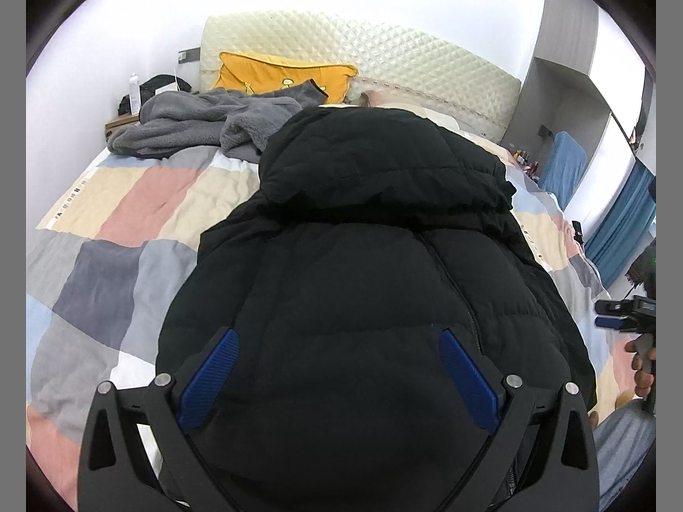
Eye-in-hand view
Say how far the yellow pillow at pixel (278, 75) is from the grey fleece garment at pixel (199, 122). Roughly 541 millimetres.
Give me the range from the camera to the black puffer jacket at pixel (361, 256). Roughly 243 millimetres.
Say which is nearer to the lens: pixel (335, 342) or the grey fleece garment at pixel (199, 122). Pixel (335, 342).
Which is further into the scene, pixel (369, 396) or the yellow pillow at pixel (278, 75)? The yellow pillow at pixel (278, 75).
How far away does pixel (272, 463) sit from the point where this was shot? Roughly 101 millimetres.
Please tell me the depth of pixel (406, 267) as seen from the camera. Roughly 235 millimetres.
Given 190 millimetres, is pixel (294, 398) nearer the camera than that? Yes.
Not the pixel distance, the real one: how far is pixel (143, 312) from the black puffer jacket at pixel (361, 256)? Roughly 250 millimetres.
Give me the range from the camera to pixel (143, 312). Roughly 201 millimetres.
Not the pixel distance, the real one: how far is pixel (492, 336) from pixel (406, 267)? Roughly 110 millimetres.
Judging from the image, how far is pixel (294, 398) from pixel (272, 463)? Roughly 48 millimetres.
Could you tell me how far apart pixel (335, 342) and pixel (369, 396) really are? Roughly 46 millimetres.
